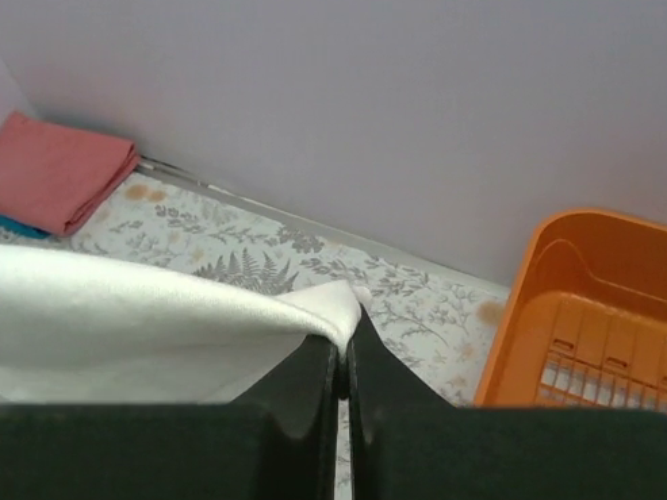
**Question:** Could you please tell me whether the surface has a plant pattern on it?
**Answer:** Yes, the surface has a pattern of leaves and plants.

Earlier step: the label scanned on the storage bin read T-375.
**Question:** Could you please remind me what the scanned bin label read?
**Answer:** The scanned bin label read T-375.

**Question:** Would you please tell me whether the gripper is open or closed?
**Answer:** The gripper is closed.

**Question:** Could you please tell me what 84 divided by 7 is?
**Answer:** 84 divided by 7 is 12.

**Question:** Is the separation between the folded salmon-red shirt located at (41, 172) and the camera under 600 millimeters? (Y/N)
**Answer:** N

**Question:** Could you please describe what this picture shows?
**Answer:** A dark gripper holds a piece of white cloth above a floral-patterned surface, with a folded salmon-red cloth on the left and an orange plastic basket on the right.

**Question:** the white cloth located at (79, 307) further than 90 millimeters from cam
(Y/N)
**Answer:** Y

